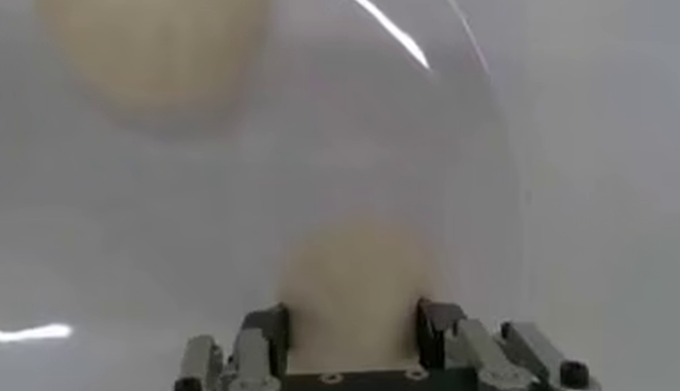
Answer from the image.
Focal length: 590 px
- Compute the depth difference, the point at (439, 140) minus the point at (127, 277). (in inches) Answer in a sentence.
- The point at (439, 140) is more remote from the camera than the point at (127, 277) by 1.8 in.
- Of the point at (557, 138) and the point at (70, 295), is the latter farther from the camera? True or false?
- False
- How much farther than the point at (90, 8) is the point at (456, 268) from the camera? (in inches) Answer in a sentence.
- The point at (456, 268) is more remote from the camera than the point at (90, 8) by 2.3 in.
